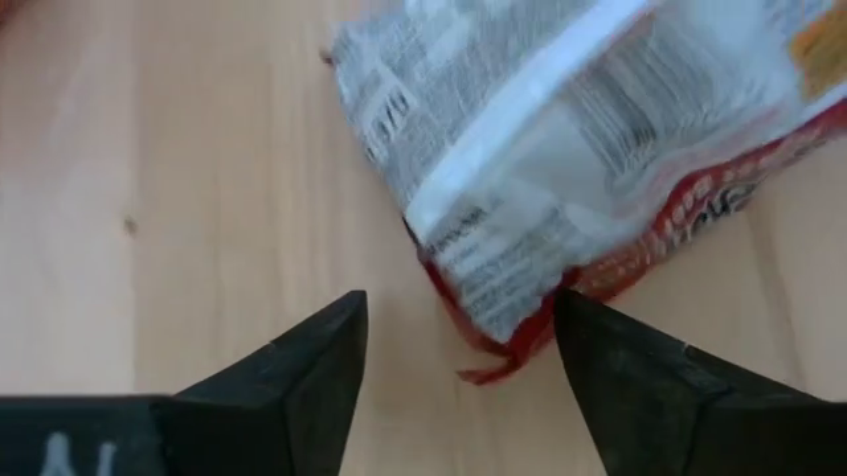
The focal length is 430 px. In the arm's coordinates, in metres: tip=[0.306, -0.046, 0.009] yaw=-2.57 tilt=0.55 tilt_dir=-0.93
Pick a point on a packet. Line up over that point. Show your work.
Packet: at (553, 117)
Where the gripper would land: (466, 316)
Error right in the image ≈ 0.017 m
Error up in the image ≈ 0.040 m
Image right, in the arm's axes = (cos(yaw), sin(yaw)) = (cos(-2.57), sin(-2.57)) = (-0.841, -0.541)
Image up, in the arm's axes = (-sin(yaw), cos(yaw)) = (0.541, -0.841)
Move = error right · image right + error up · image up = 0.017 · (-0.841, -0.541) + 0.040 · (0.541, -0.841) = (0.007, -0.043) m
Target = tip + move = (0.306, -0.046) + (0.007, -0.043) = (0.313, -0.089) m
Distance to move = √(0.007² + (-0.043)²) = 0.044 m
Lined up to begin with (within 0.02 m)? 0.044 ≥ 0.02, so no
